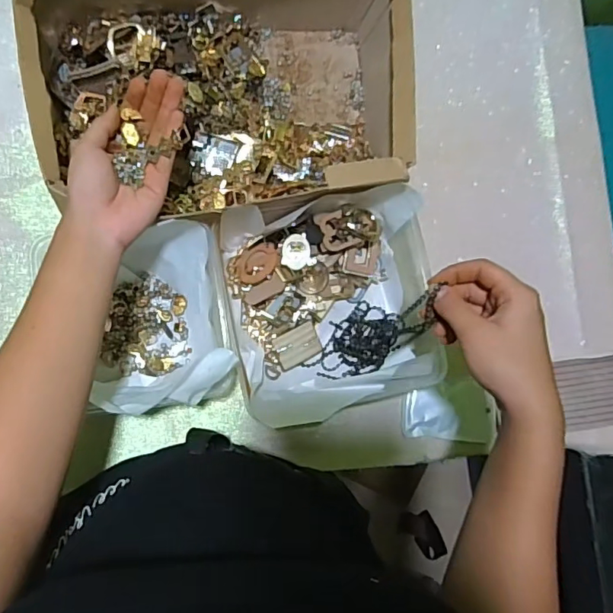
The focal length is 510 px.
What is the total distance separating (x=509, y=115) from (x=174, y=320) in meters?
0.44

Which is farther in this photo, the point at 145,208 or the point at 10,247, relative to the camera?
the point at 10,247

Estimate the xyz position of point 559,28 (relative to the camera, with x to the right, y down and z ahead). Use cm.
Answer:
(27.9, -31.3, 64.4)

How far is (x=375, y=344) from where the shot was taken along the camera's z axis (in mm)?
547

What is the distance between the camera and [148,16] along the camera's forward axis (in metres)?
0.51

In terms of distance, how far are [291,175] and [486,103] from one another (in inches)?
10.39

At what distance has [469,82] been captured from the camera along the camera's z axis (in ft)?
2.04

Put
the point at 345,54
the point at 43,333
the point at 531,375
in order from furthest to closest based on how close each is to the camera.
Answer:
1. the point at 345,54
2. the point at 531,375
3. the point at 43,333

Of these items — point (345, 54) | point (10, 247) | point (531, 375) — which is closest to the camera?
point (531, 375)

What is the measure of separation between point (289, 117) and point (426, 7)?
0.21 meters

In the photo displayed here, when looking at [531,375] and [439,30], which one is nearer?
[531,375]

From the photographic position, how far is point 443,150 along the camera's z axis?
609mm

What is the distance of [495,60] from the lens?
63.0cm

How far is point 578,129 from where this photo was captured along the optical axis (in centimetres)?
63.3

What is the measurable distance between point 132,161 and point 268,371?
0.24 metres

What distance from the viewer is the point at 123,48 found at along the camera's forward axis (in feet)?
1.60

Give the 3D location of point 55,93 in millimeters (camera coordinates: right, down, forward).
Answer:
(-244, -204, 477)

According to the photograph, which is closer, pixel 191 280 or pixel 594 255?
pixel 191 280

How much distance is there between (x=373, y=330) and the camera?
549 millimetres

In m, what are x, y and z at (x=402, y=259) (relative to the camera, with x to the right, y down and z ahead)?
(0.093, -0.047, 0.551)

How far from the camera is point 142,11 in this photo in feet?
1.65

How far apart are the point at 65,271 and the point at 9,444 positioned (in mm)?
124

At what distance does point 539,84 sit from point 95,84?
48.8cm
